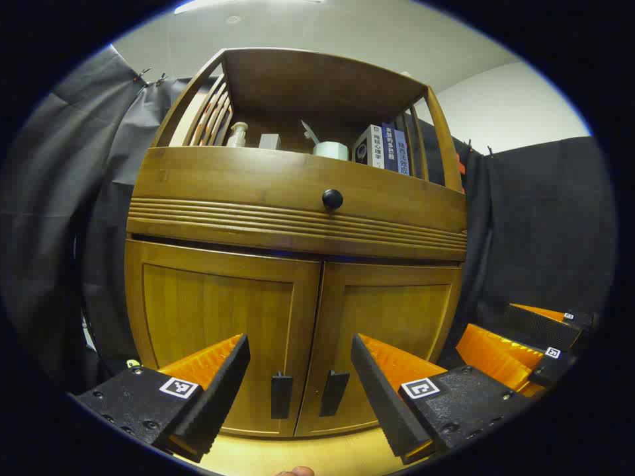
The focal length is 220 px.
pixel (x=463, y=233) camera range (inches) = 12
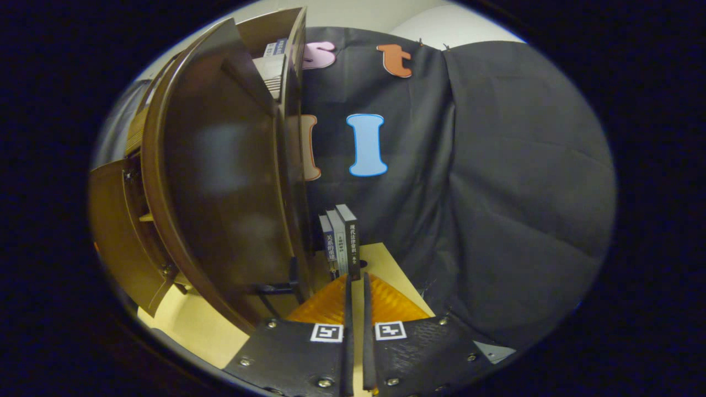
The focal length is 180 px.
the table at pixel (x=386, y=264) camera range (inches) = 24
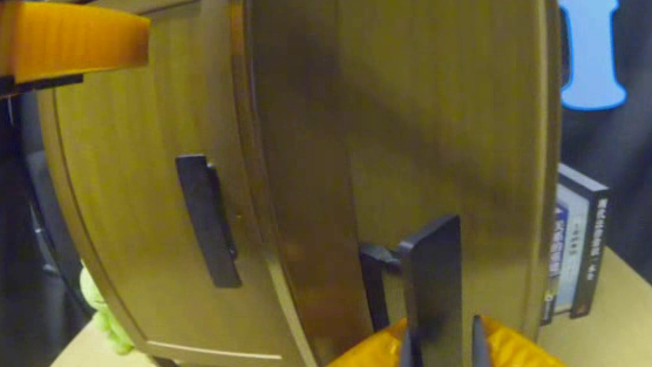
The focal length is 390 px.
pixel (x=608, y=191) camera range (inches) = 16
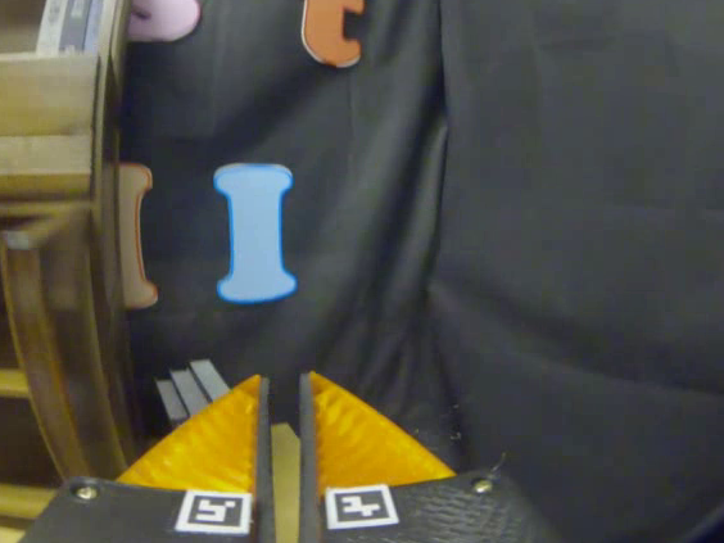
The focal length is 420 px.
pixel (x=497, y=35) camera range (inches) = 30
